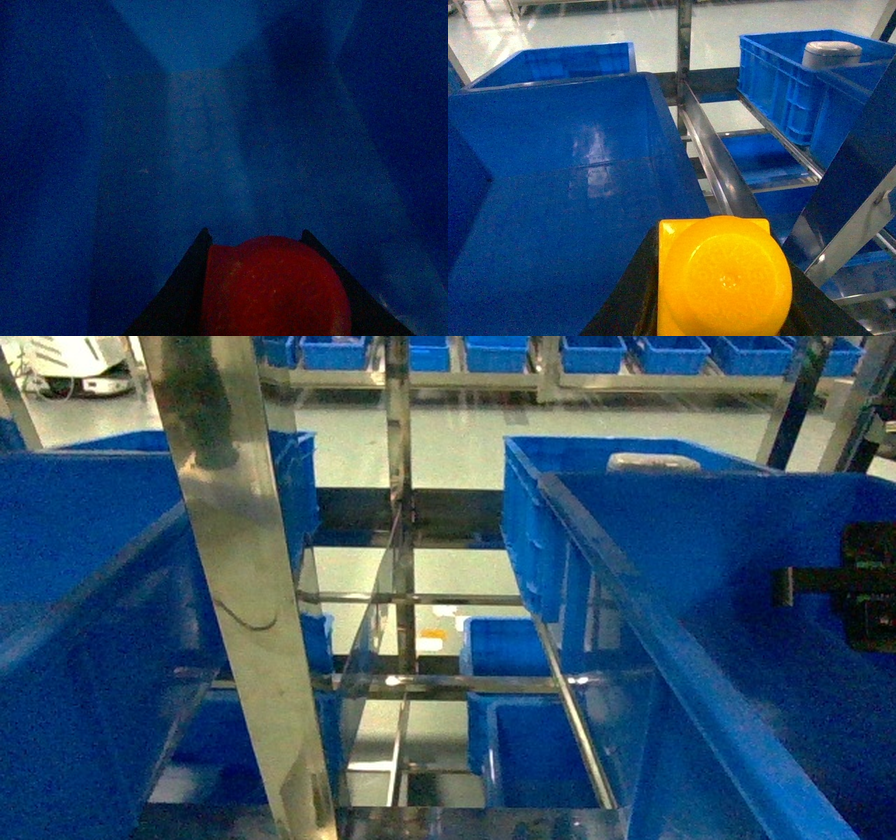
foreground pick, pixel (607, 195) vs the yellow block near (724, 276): The yellow block near (724, 276)
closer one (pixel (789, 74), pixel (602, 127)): Pixel (602, 127)
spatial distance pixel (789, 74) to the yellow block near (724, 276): 63 cm
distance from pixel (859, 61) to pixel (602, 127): 75 cm
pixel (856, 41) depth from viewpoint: 81 cm
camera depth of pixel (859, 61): 79 cm
